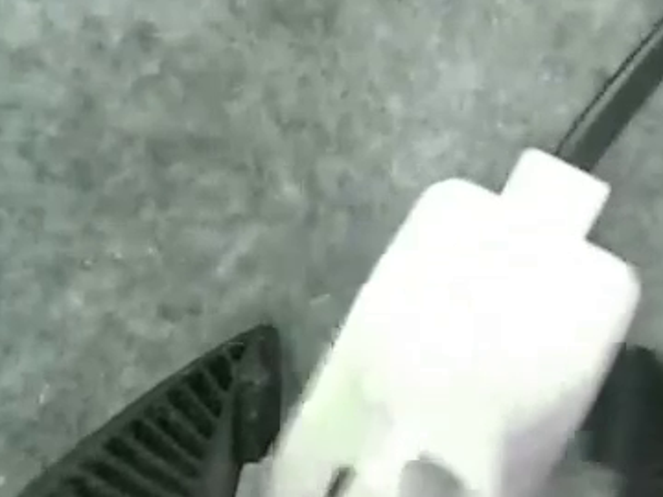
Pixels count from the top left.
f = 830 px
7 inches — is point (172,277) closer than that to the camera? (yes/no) yes
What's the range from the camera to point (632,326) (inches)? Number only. 5.1
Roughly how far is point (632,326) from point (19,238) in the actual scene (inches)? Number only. 3.8
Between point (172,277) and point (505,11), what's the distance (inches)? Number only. 2.5
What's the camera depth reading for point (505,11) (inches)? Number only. 4.7
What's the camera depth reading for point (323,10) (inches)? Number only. 4.8
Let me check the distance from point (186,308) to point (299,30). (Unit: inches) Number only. 1.9
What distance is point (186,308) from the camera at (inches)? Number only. 5.3
